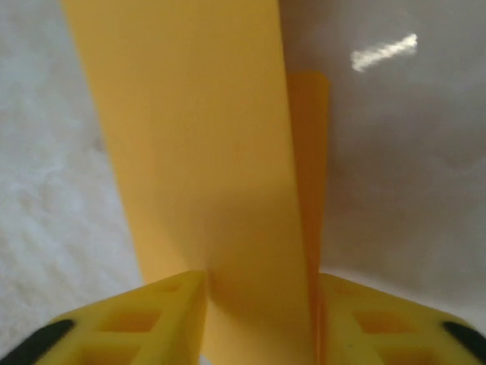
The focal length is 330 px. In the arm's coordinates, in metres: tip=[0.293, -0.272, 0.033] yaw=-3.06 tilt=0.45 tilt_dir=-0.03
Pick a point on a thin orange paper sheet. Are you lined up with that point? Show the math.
Thin orange paper sheet: pixel (177, 41)
Going straight down, the gripper lands at: (257, 287)
Error right in the picture: about -0.021 m
Error up in the picture: about 0.065 m
Picture right, in the arm's axes = (cos(yaw), sin(yaw)) = (cos(-3.06), sin(-3.06)) = (-0.997, -0.082)
Picture up, in the arm's axes = (-sin(yaw), cos(yaw)) = (0.082, -0.997)
Move = error right * picture right + error up * picture up = -0.021 * (-0.997, -0.082) + 0.065 * (0.082, -0.997) = (0.026, -0.063) m
Goal = tip + move = (0.293, -0.272) + (0.026, -0.063) = (0.319, -0.335) m
Length of the move = sqrt(0.026^2 + (-0.063)^2) = 0.068 m
Lined up (within 0.02 m)? 0.068 >= 0.02, so no
